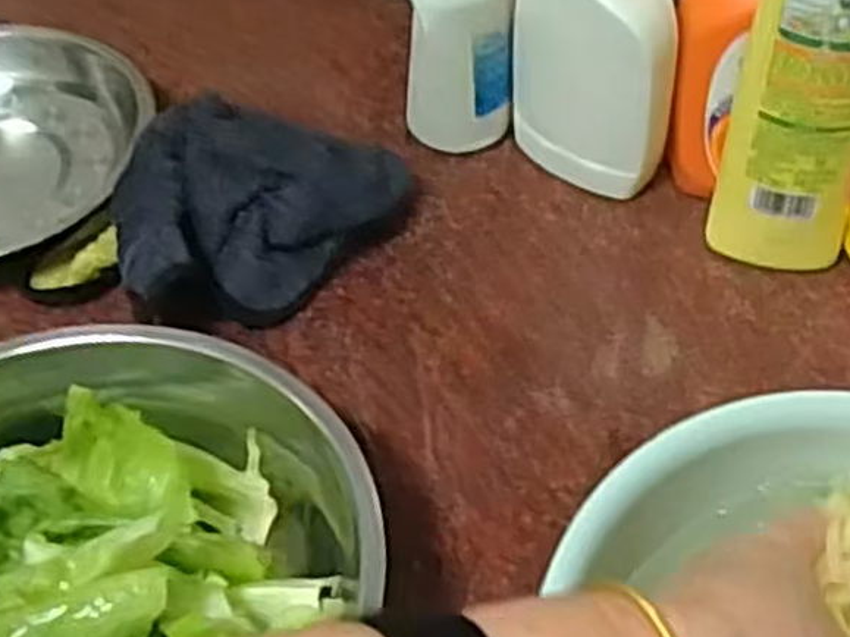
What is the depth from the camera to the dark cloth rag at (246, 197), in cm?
54.3
